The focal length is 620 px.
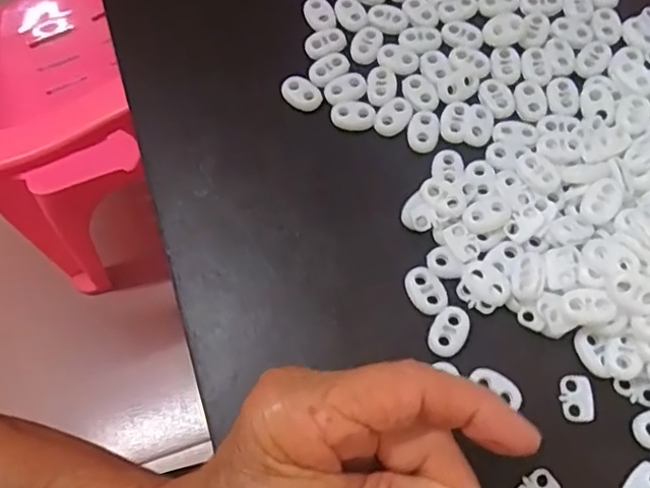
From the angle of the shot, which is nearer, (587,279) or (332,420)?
(332,420)

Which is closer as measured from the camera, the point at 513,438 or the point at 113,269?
the point at 513,438

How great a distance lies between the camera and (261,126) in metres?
0.334

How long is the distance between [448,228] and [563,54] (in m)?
0.119

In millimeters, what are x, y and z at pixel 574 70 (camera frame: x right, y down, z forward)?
(128, -89, 317)

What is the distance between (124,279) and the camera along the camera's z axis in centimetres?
109.3

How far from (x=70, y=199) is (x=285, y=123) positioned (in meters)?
0.628

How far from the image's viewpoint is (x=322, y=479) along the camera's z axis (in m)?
0.185

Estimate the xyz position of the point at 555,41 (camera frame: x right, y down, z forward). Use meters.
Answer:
(0.120, -0.106, 0.323)

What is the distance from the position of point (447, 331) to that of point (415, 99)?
0.121 meters

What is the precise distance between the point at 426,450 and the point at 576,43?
232mm

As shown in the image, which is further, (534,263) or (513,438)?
(534,263)

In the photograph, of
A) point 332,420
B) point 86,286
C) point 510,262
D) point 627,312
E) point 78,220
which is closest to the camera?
point 332,420

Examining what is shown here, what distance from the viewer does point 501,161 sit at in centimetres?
29.7

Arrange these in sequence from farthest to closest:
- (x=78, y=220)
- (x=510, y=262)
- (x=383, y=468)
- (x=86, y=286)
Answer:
(x=86, y=286)
(x=78, y=220)
(x=510, y=262)
(x=383, y=468)

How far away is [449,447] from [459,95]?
18.2cm

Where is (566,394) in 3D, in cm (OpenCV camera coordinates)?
(10.1, 6.3, 25.9)

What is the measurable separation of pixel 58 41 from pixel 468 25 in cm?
82.1

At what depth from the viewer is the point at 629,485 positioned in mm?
244

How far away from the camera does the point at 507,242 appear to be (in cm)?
27.9

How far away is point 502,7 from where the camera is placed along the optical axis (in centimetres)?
33.3

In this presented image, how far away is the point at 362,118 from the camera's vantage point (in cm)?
31.1

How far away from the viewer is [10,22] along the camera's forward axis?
3.081ft
